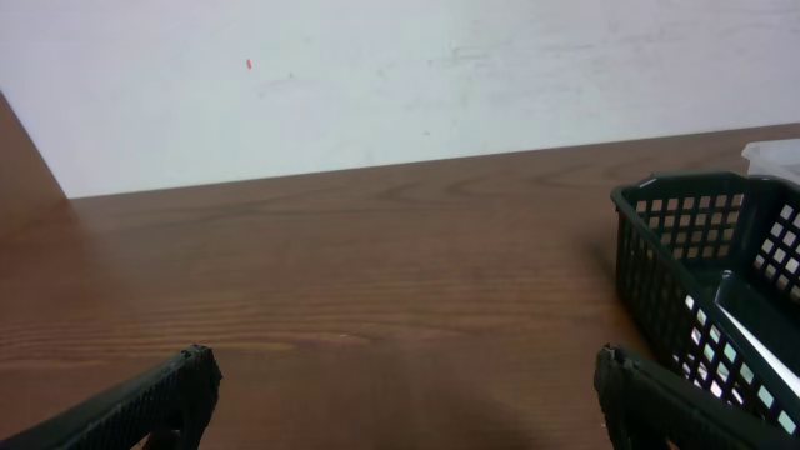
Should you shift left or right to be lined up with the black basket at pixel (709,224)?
My answer: right.
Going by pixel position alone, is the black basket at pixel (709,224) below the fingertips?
No.
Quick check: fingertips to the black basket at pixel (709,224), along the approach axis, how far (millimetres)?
Looks like 220 mm.
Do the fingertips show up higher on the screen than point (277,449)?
Yes.
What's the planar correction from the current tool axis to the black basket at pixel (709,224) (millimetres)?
Go 246 mm to the right and 69 mm down.
